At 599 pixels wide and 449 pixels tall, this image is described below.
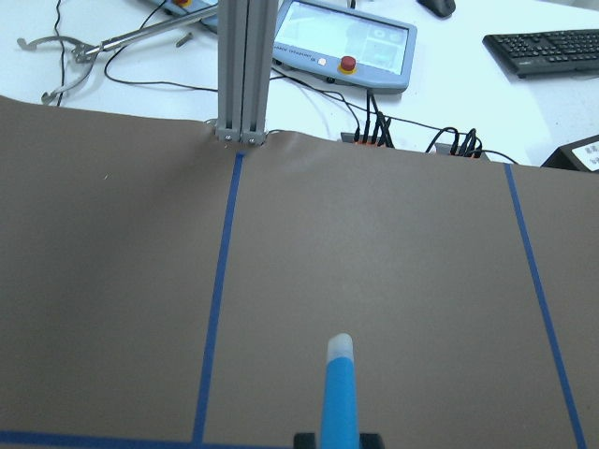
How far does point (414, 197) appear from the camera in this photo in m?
0.598

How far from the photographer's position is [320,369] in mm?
455

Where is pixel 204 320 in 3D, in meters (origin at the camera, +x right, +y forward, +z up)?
(-0.103, 0.467, -0.106)

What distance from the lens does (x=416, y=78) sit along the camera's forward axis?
907 mm

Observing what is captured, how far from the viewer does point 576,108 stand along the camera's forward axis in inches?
36.55

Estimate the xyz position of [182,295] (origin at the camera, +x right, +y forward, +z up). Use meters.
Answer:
(-0.130, 0.479, -0.080)

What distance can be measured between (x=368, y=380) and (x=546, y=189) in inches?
16.12

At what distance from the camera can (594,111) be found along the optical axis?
93.2 cm

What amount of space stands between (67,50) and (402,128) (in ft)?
2.129

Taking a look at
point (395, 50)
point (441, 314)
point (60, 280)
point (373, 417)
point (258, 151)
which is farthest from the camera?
point (395, 50)

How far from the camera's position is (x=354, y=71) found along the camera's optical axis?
2.749 ft

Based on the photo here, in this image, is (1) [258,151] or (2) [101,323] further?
(1) [258,151]

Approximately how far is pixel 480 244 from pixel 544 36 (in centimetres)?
73.4

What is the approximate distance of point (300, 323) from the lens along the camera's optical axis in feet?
1.574

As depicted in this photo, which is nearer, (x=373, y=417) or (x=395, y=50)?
(x=373, y=417)

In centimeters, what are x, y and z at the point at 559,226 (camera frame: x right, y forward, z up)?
(36.5, 60.7, -0.5)

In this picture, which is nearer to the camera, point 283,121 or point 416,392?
point 416,392

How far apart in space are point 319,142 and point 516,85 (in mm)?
576

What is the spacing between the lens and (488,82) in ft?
3.054

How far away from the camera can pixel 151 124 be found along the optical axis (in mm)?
602

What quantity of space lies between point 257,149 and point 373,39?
47.0 cm

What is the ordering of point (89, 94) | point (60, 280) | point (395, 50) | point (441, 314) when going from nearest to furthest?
point (60, 280)
point (441, 314)
point (89, 94)
point (395, 50)

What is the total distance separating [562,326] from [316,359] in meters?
0.308
